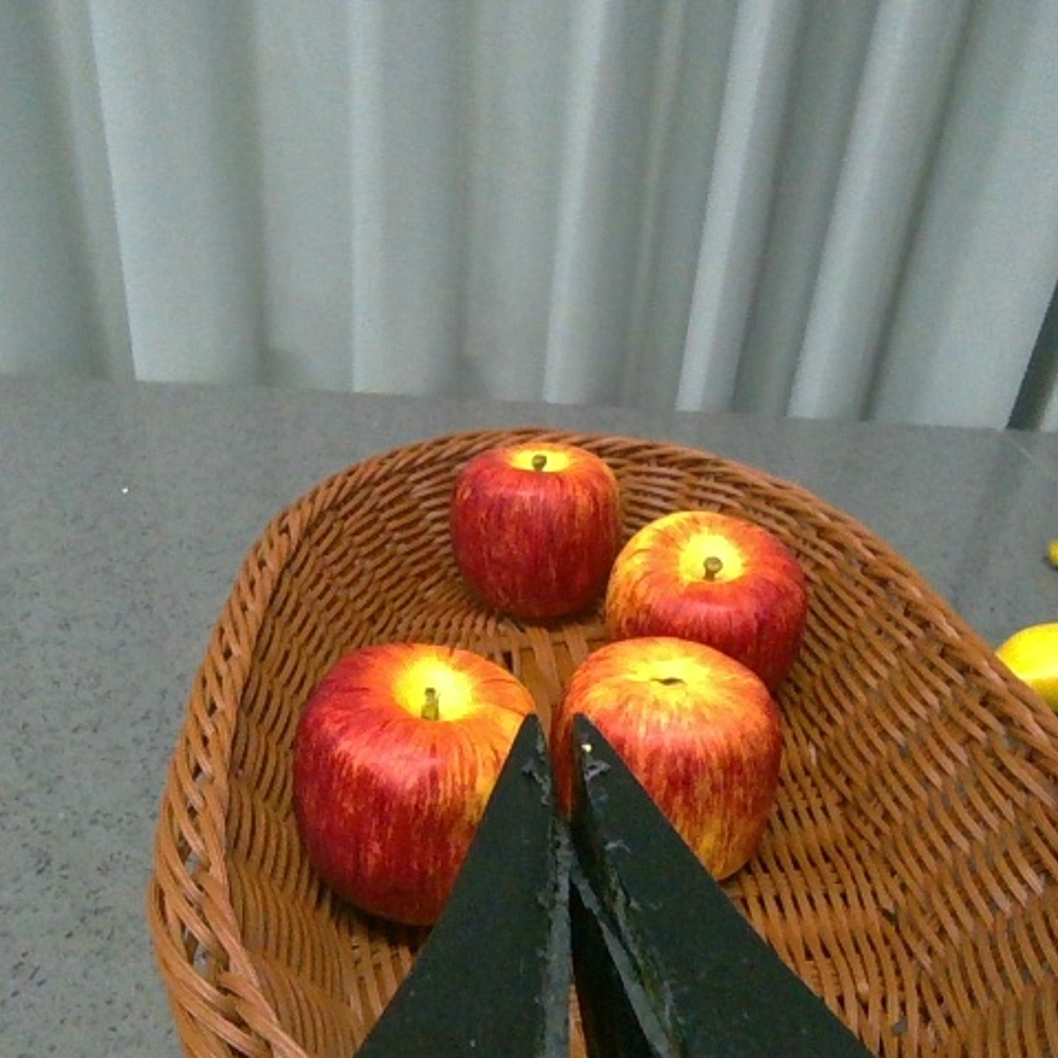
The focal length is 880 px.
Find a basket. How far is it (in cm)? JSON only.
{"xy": [955, 876], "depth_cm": 24.2}
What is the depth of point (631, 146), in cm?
57.7
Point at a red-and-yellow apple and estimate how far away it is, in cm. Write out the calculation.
Location: (691, 717)
Edge pixels: (565, 696), (776, 790)
Size in the image = √((776 − 565)² + (790 − 696)²) = 231 px
Real size ≈ 6.3 cm
Depth = focal length × real size ÷ size in the image = 880 × 6.3 ÷ 231 = 24.0 cm
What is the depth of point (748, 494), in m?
0.379
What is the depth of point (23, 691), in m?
0.345
